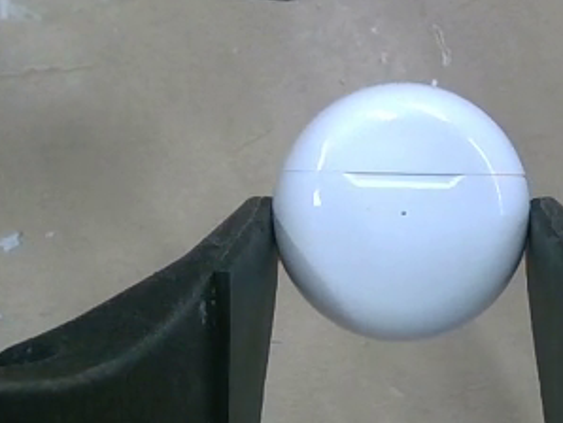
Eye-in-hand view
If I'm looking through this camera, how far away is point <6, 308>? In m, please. 0.252 meters
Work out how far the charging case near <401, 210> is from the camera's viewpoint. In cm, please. 13.3 centimeters
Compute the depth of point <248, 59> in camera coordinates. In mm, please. 270 millimeters
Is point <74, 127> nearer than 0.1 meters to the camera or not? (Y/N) N
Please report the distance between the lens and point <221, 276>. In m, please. 0.106 meters
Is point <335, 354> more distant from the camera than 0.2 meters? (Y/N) Y
